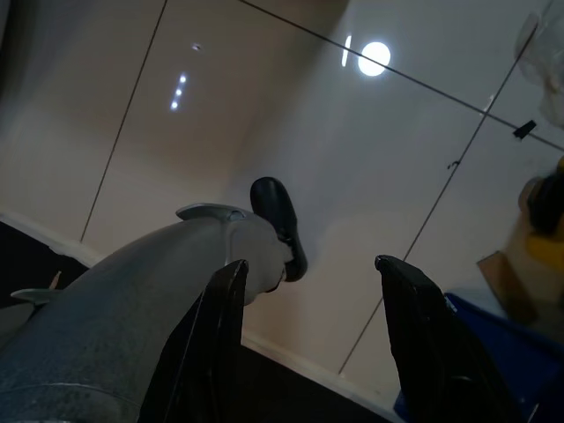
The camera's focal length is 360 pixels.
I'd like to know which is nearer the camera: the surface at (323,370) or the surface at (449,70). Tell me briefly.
The surface at (449,70) sits closer.
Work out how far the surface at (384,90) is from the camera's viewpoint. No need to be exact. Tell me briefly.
Maybe 59 cm.
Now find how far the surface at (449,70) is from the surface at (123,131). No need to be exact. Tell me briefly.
Approximately 59 cm.
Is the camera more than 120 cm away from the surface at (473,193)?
No
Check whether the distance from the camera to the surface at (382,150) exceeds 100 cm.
No
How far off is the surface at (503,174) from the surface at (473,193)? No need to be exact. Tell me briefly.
approx 6 cm
